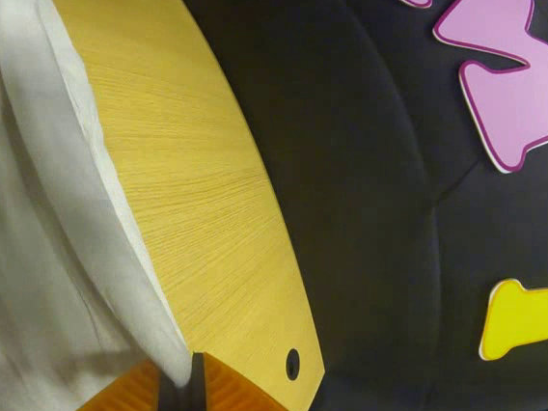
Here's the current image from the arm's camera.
| sensor-to-wall seen at [379, 187] distance (centimetres) | 45.4 |
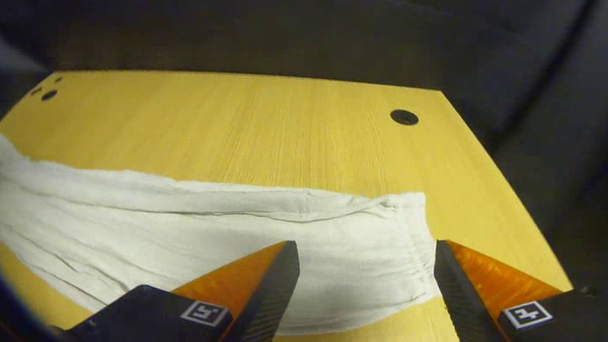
| sensor-to-table seen at [291, 130] distance (centimetres) | 45.2 |
